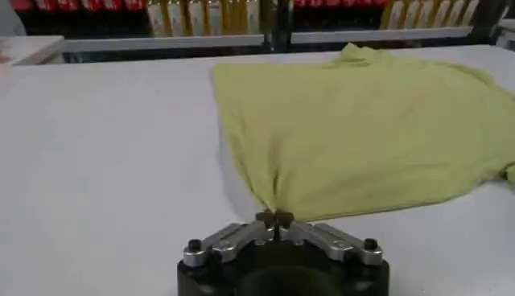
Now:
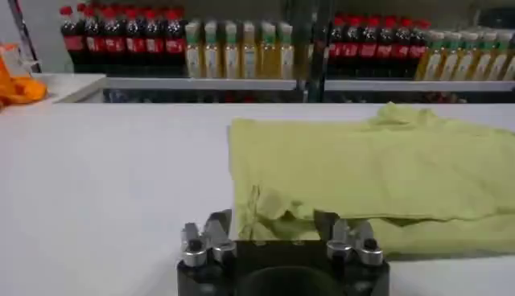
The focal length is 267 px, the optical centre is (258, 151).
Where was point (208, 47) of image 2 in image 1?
[170, 2]
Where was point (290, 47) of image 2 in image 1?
[255, 0]
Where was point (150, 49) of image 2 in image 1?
[107, 7]
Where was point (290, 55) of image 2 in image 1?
[255, 7]
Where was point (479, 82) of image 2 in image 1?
[439, 28]
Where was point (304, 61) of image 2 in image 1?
[269, 14]
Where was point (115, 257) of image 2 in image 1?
[99, 188]
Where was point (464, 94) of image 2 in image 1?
[426, 42]
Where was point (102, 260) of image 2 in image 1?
[89, 190]
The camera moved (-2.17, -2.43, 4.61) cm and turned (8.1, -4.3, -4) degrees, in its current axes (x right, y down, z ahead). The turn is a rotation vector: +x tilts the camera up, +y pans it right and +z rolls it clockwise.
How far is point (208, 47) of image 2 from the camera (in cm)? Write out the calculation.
Match in image 1: (170, 2)
Lens distortion: small
With the camera's turn undone = (170, 2) rotated by (-8.1, 4.3, 4) degrees = (205, 46)
Disparity in x = 205 - 208 = -3 px, too small to triangulate
Estimated depth ≈ 100.2 cm
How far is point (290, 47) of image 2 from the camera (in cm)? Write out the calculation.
Match in image 1: (255, 0)
Lens distortion: small
With the camera's turn undone = (255, 0) rotated by (-8.1, 4.3, 4) degrees = (283, 47)
Disparity in x = 283 - 290 = -7 px, too small to triangulate
Estimated depth ≈ 103.5 cm
